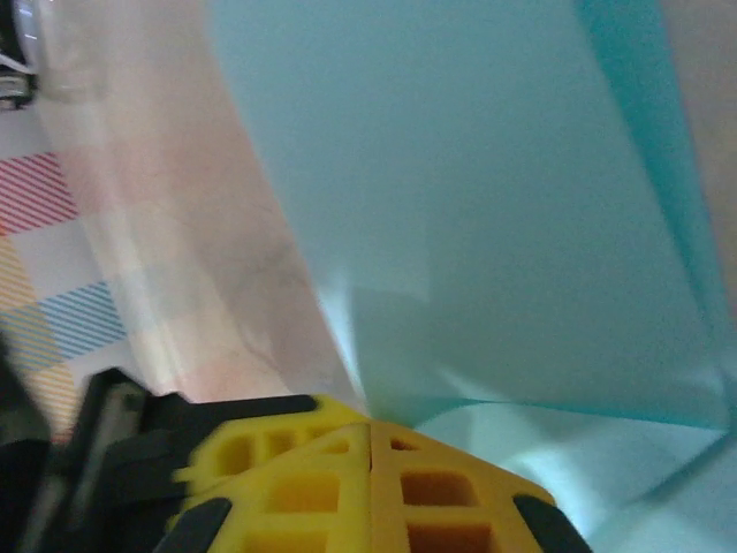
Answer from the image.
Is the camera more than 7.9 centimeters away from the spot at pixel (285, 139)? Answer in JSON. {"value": true}
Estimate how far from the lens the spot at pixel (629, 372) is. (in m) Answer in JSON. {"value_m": 0.073}
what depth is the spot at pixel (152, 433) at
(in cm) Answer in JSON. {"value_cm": 12.2}
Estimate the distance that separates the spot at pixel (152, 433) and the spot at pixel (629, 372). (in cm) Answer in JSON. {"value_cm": 11.5}
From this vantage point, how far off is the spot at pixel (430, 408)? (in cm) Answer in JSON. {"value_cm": 12.1}
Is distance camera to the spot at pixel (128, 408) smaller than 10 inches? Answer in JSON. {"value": true}
